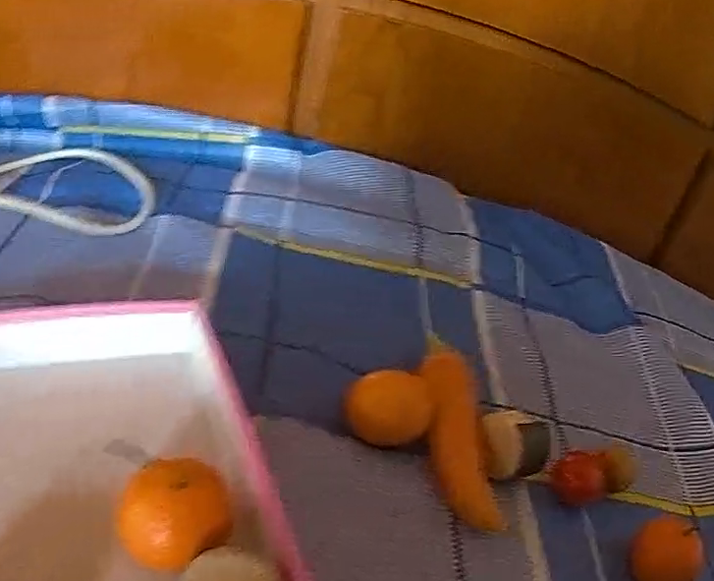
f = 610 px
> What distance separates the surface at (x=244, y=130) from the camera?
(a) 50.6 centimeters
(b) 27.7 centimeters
(a)
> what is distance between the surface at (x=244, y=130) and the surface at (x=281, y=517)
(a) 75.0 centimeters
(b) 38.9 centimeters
(b)
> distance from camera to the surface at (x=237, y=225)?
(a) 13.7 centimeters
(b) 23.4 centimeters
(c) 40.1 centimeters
(c)
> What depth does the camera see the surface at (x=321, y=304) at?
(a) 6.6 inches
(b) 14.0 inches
(b)
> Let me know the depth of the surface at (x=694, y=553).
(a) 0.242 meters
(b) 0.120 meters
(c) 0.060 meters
(a)
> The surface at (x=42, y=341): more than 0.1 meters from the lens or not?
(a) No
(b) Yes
(b)
